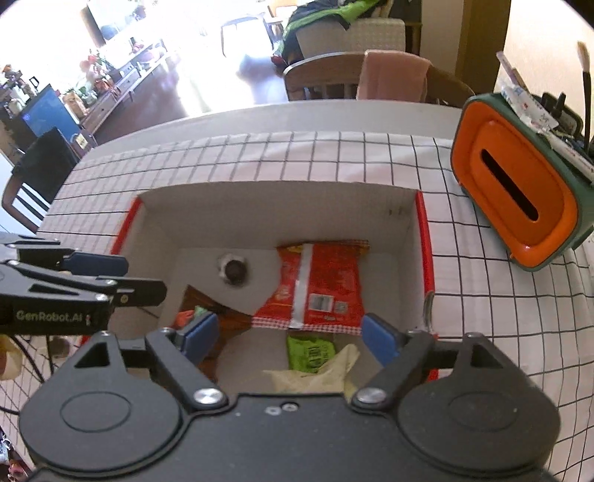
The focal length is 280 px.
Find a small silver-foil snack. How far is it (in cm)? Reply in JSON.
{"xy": [233, 270], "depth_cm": 30.4}
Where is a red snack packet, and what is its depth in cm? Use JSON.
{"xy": [319, 282], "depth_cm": 24.5}
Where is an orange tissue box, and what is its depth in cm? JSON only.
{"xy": [516, 200], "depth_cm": 21.4}
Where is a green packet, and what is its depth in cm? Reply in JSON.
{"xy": [310, 352], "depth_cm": 23.5}
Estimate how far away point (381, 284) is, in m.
0.274
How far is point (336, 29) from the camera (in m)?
1.235
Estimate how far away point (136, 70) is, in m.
2.354
